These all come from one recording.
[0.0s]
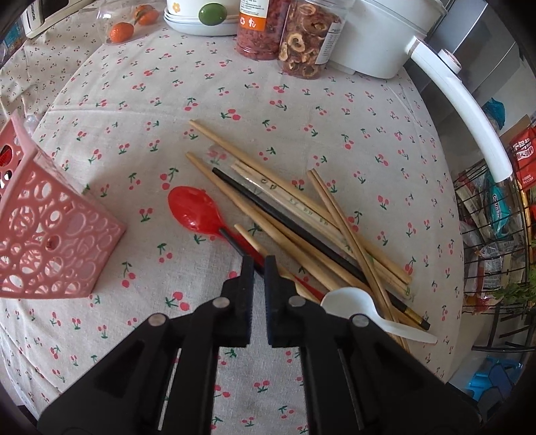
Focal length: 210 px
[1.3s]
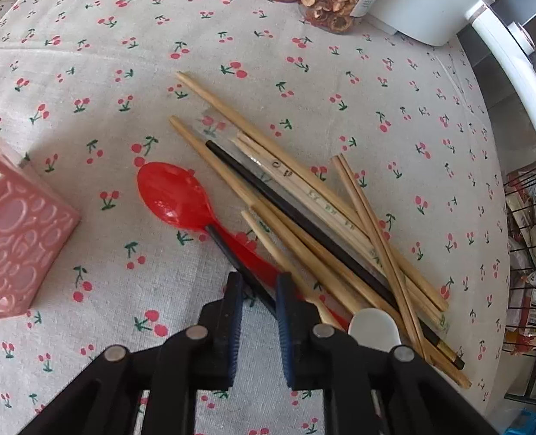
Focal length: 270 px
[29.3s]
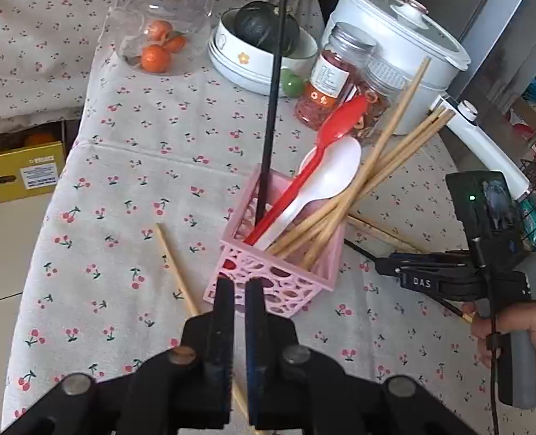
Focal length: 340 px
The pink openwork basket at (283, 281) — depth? 21.8cm
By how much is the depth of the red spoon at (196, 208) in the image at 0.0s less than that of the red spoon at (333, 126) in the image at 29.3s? 7.5cm
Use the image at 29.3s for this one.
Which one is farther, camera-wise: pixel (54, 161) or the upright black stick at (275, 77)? pixel (54, 161)
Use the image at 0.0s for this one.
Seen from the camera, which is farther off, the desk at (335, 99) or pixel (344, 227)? the desk at (335, 99)
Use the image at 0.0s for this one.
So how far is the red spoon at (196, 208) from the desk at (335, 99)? 18.4cm
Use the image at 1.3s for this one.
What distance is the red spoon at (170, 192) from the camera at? 12.1cm
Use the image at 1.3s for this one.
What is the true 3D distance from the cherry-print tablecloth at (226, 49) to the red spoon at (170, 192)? 10.7cm
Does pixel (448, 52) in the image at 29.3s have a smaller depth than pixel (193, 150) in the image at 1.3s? no
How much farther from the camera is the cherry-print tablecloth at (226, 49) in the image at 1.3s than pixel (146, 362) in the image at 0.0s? 10.7cm
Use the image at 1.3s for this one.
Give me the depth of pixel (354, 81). 17.5cm
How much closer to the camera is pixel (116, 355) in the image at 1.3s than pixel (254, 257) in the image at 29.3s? 13.9cm
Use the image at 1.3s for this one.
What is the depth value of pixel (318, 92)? 16.3cm
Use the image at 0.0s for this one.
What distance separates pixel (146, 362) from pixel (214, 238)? 9.4cm
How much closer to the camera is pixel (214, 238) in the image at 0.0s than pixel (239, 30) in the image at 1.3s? 2.5cm
